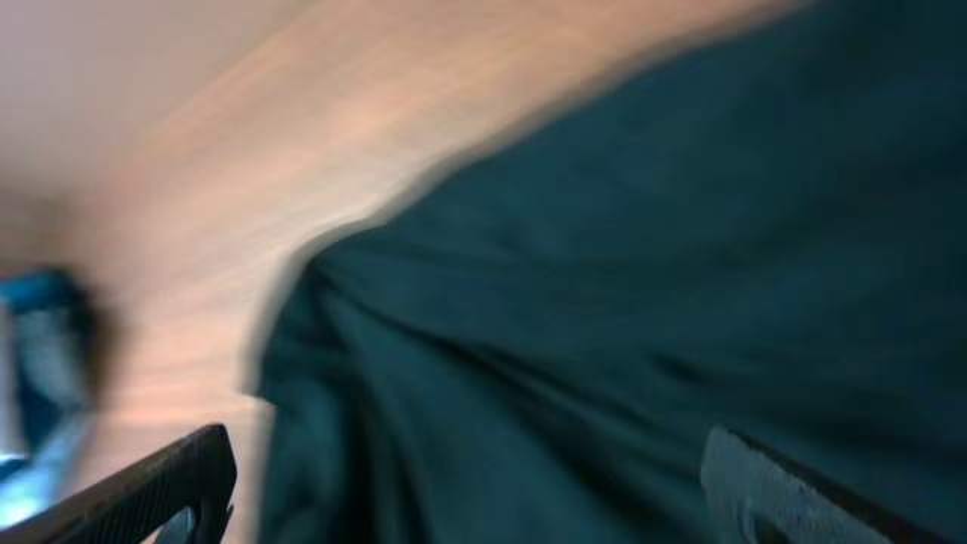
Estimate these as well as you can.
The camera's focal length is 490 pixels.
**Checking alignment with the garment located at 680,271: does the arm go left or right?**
Right, that's it.

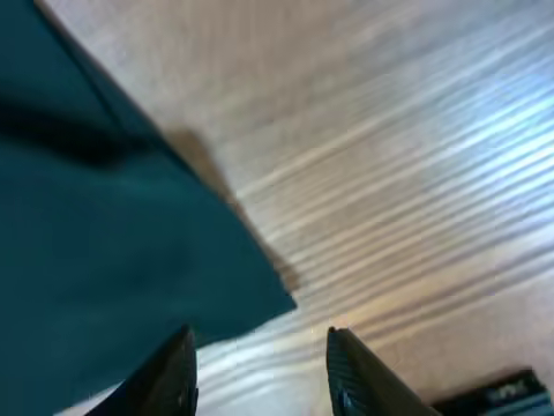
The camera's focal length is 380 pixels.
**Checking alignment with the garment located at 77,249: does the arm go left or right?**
Left, that's it.

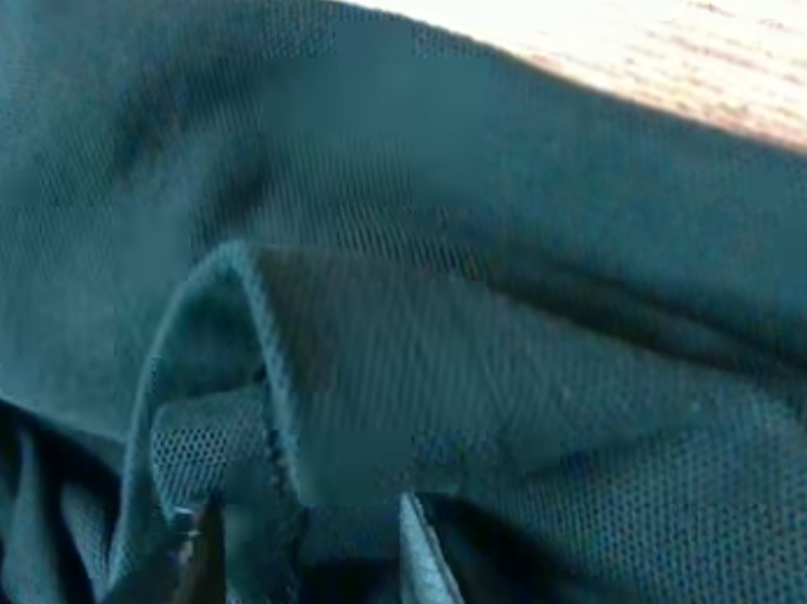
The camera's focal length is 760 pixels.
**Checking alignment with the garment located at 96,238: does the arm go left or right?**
Left, that's it.

